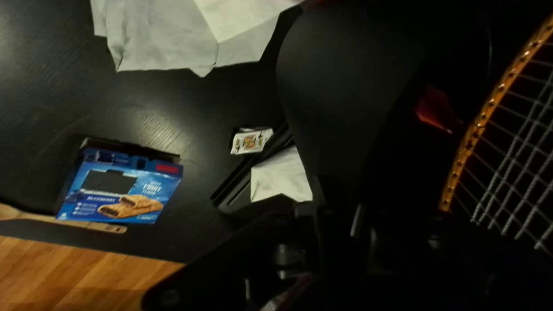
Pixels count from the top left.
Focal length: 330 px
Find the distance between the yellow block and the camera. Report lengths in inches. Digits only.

can't see any yellow block

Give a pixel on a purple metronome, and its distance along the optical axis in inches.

not in view

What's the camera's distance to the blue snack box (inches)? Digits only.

25

